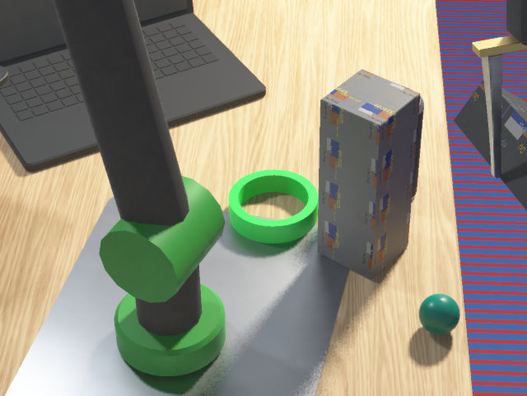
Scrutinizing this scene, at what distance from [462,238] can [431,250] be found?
146.3 cm

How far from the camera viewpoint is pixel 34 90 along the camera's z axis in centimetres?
151.8

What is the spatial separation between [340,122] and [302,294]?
7.41 inches

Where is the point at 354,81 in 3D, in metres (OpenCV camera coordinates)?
(0.088, -0.113, 1.199)

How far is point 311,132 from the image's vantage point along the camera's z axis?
146.4 cm

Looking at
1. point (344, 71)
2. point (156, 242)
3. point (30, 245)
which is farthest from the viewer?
point (344, 71)

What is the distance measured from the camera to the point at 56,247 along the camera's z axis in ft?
4.307

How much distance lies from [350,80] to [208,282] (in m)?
0.253

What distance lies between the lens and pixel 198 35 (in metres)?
1.610

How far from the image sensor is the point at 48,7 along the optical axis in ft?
5.083

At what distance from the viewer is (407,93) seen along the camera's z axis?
3.876ft

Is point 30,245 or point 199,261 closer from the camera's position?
point 199,261

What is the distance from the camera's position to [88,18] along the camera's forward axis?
0.967 m

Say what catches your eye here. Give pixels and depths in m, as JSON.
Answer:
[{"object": "laptop", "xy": [53, 90], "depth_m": 1.518}, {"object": "box", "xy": [366, 172], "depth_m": 1.186}]

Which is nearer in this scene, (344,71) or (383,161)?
(383,161)

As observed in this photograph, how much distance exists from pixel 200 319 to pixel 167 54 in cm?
50.2

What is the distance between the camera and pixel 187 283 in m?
1.129

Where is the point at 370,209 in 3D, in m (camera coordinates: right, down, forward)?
(0.105, 0.011, 1.210)
